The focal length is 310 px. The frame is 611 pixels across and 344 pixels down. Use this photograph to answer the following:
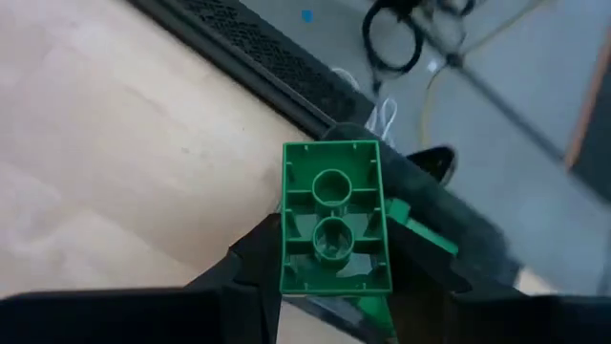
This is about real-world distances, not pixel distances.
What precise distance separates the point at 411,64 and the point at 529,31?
1.015 metres

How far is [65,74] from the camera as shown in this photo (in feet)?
0.782

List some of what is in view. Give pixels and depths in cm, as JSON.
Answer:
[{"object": "oblong green block", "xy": [333, 229], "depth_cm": 8.3}]

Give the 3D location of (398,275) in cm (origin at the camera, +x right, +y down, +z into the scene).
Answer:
(2.4, 2.7, 8.1)

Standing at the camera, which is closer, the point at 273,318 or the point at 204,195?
the point at 273,318

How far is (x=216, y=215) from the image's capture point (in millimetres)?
261

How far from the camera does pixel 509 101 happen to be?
1.629 meters

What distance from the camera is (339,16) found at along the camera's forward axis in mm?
1269

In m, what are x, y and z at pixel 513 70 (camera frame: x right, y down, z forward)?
(1.131, -0.570, 1.682)

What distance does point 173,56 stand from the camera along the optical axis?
267 mm

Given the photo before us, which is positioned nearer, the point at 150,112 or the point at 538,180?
the point at 150,112

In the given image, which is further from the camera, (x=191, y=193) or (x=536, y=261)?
(x=536, y=261)

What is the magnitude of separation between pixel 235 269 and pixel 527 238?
6.110 feet

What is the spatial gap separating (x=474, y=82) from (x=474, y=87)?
0.091 ft

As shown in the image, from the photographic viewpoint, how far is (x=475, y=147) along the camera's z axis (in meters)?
1.494

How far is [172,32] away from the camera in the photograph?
0.879 ft

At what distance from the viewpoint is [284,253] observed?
0.081 meters

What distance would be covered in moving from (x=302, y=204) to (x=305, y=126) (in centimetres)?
20.6
